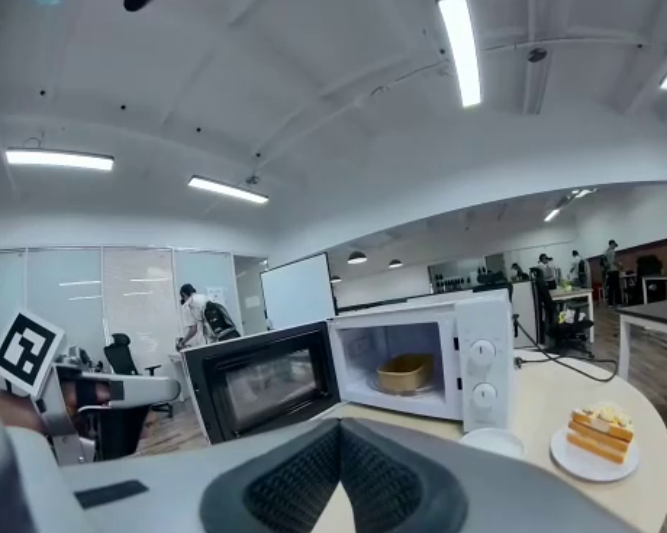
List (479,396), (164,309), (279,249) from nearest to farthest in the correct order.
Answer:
1. (479,396)
2. (164,309)
3. (279,249)

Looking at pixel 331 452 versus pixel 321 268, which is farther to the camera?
pixel 321 268

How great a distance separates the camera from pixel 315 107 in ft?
8.82

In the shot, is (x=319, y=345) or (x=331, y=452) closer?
(x=331, y=452)

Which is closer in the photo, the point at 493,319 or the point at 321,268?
the point at 493,319

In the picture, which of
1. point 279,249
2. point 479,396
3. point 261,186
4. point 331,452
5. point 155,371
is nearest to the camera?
point 331,452

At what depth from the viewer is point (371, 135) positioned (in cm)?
318.7

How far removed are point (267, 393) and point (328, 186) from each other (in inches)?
148.83

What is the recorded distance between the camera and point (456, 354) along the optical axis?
332 mm

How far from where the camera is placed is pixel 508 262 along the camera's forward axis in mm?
3422

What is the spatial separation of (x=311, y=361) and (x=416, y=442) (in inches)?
19.23

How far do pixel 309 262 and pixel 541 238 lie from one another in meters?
4.10

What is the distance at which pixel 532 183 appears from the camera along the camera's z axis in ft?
7.25

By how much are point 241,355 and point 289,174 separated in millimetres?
3851

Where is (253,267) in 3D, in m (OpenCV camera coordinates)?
(-1.618, -0.012, 4.330)

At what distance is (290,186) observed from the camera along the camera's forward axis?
395.4 cm

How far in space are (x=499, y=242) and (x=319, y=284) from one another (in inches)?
134.93

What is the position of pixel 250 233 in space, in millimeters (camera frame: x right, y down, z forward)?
(-1606, -657, 4179)

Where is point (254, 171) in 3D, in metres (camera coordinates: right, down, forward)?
(-1.274, -1.565, 3.446)

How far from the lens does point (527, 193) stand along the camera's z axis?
2254 mm

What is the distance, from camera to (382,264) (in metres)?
4.66

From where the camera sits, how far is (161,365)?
248.3 cm

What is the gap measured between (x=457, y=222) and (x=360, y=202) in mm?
1955
